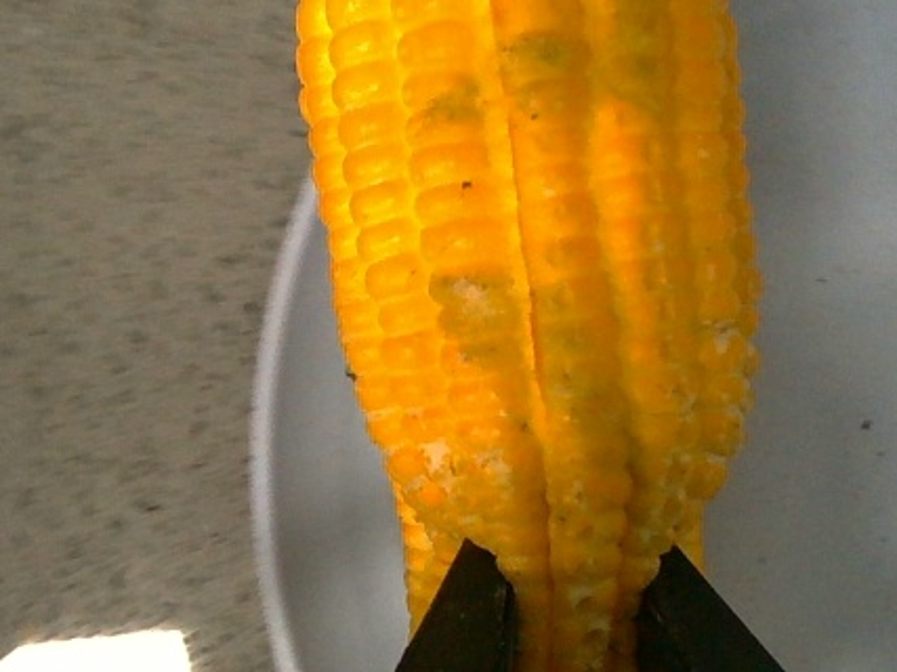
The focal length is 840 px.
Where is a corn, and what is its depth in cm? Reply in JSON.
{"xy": [519, 103], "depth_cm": 7.9}
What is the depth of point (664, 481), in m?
0.083
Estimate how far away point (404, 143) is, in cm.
8.5
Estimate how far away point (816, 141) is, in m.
0.127
